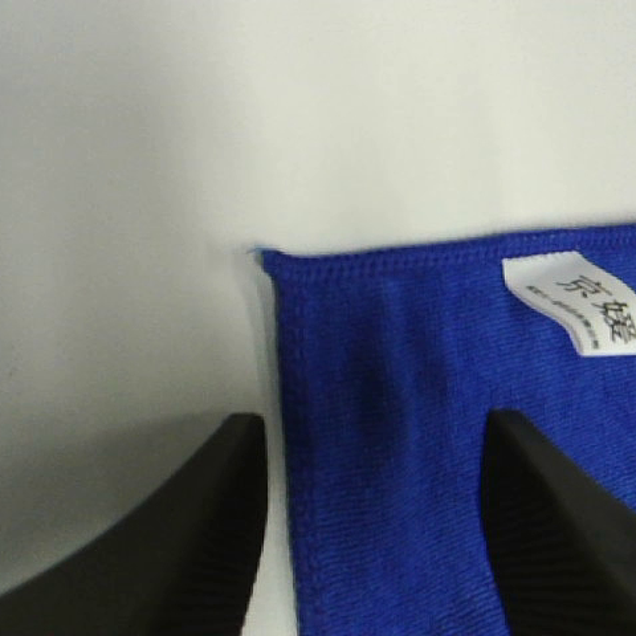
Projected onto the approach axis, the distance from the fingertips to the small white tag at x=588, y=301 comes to 3.3 centimetres.
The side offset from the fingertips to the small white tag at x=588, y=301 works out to 4.9 centimetres right.
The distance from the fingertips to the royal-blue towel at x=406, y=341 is 3.2 centimetres.
